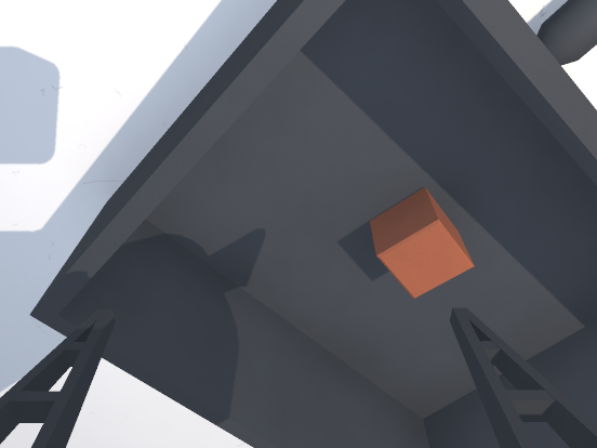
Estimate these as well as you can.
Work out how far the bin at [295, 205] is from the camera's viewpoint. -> 26.3 cm
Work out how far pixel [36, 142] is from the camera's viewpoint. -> 24.9 cm
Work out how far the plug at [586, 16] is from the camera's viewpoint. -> 19.8 cm
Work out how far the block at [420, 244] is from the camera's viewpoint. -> 23.5 cm
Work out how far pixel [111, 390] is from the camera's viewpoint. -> 34.6 cm
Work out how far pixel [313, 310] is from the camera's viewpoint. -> 30.0 cm
